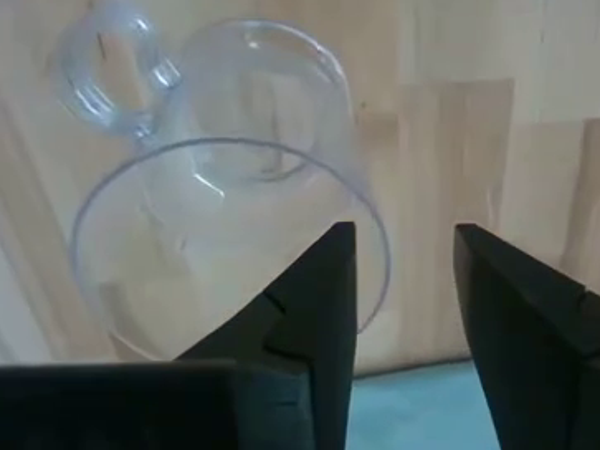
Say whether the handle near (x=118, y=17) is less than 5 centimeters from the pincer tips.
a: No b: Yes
a: No
